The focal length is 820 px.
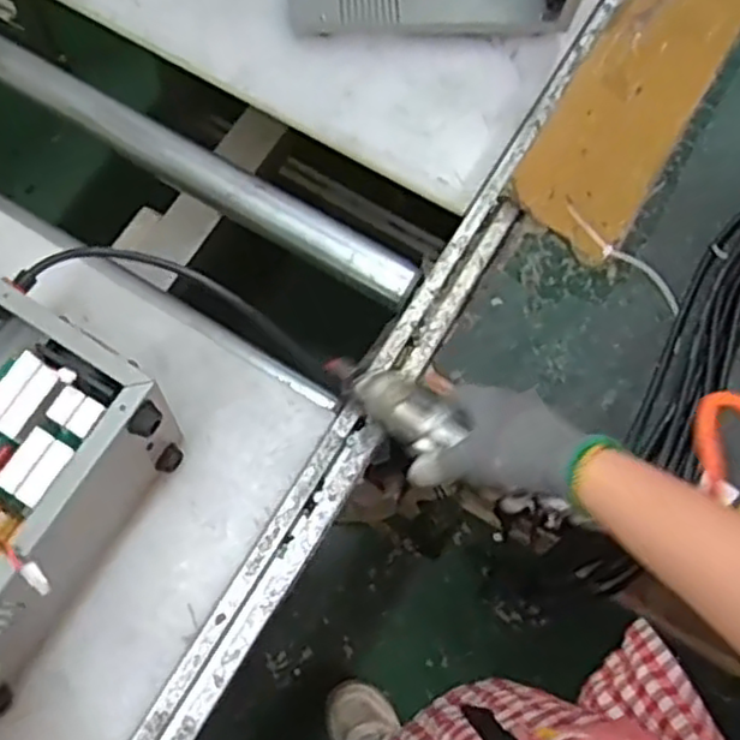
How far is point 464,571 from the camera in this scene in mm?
1390

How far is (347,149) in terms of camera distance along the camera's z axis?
79.0 cm

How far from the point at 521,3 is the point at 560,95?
0.11 m

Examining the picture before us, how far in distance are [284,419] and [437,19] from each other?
45.1 cm

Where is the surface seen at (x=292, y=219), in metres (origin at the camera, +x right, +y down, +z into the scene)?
(-0.075, -0.145, 0.785)

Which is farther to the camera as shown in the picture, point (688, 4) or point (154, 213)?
point (154, 213)

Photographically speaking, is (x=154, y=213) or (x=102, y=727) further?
(x=154, y=213)

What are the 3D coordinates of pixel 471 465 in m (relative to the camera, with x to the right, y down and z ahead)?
(0.068, 0.065, 0.572)

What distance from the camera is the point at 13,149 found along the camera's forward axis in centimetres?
154.1

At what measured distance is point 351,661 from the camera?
1355 millimetres

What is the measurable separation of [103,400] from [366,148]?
1.247 feet

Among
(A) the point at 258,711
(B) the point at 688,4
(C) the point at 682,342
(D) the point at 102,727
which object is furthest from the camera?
(A) the point at 258,711

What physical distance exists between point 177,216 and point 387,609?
2.484ft

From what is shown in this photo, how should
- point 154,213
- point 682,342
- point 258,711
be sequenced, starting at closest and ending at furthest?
1. point 682,342
2. point 154,213
3. point 258,711

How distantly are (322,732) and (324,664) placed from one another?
0.10 m

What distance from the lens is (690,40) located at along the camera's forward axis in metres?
0.88

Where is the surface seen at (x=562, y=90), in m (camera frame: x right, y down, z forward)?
(0.189, -0.276, 0.832)

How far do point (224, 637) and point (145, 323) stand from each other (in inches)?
10.86

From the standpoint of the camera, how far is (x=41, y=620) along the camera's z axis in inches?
24.16

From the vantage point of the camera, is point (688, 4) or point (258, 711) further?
point (258, 711)

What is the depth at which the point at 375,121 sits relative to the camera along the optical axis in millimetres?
793

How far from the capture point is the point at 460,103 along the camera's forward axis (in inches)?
31.76

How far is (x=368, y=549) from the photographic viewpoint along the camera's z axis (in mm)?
1407
